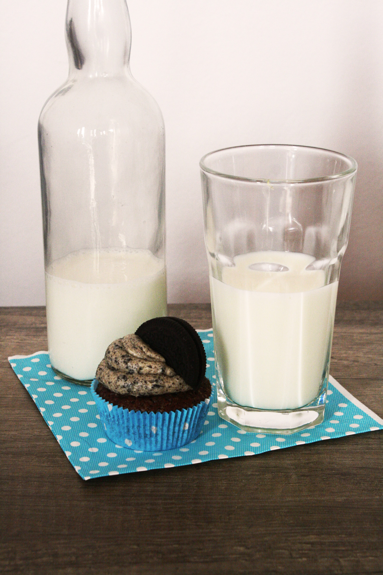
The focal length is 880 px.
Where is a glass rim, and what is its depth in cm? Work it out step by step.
Position in the image: (279, 181)
Edges: (199, 163), (356, 167)
Span in the image = sqrt((356 - 199)**2 + (167 - 163)**2) = 157 px
Actual span ~ 8.5 cm
Distance = focal length * actual span / span in the image = 880 * 8.5 / 157 = 47.6 cm
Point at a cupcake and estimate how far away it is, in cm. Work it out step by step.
Position in the image: (154, 386)
Edges: (136, 448), (172, 317)
Span in the image = sqrt((172 - 136)**2 + (448 - 317)**2) = 136 px
Actual span ~ 7.7 cm
Distance = focal length * actual span / span in the image = 880 * 7.7 / 136 = 49.8 cm
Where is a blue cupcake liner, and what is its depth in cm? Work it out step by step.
Position in the image: (150, 425)
Edges: (100, 418), (201, 429)
Span in the image = sqrt((201 - 100)**2 + (429 - 418)**2) = 102 px
Actual span ~ 5.7 cm
Distance = focal length * actual span / span in the image = 880 * 5.7 / 102 = 49.2 cm
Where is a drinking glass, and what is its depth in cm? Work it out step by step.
Position in the image: (275, 278)
Edges: (269, 432), (278, 147)
Span in the image = sqrt((278 - 269)**2 + (432 - 147)**2) = 285 px
Actual span ~ 16.2 cm
Distance = focal length * actual span / span in the image = 880 * 16.2 / 285 = 50.0 cm
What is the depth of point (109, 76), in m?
0.559
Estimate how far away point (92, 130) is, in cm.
55.3
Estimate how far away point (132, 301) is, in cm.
57.1
